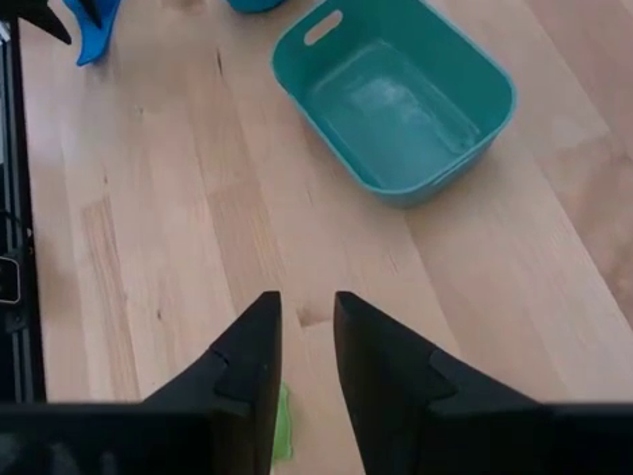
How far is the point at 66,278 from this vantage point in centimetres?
37.8

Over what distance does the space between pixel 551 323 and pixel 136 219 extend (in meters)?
0.32

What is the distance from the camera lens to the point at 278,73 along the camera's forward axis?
1.006ft

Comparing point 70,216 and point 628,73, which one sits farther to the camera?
point 70,216

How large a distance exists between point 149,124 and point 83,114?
3.54 inches

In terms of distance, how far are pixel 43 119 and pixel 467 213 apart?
1.418ft

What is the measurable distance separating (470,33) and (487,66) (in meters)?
0.09

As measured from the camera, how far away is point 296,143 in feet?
1.16

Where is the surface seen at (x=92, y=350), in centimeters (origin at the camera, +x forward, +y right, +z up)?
(35.0, -19.0, -9.6)

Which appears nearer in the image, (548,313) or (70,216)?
(548,313)

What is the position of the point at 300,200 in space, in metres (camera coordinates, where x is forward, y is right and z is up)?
(0.339, -0.013, 0.029)

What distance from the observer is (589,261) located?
28.0 centimetres

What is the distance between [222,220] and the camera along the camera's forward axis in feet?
1.15

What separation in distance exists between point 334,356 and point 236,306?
0.08 metres

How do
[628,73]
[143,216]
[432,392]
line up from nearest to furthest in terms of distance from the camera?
1. [432,392]
2. [628,73]
3. [143,216]

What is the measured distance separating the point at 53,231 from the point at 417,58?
35.9cm

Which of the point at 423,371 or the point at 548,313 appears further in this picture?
the point at 548,313

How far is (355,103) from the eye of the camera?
1.131ft

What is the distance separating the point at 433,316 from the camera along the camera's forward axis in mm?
294

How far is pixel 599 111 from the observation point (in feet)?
0.99

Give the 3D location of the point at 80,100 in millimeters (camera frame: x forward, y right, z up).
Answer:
(432, -248, 144)

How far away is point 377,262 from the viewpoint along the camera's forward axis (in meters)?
0.31

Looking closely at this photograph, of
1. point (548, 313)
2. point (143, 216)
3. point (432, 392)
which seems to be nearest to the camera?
point (432, 392)
